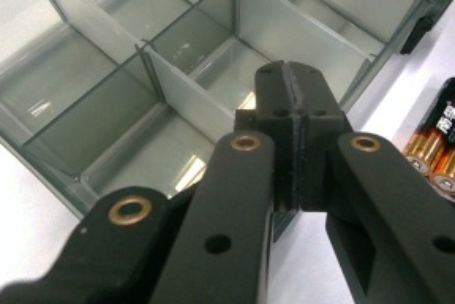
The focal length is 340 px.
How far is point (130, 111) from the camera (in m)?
0.136
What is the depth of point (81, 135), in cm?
11.9
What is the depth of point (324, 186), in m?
0.079
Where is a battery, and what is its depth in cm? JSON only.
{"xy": [424, 149], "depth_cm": 14.1}
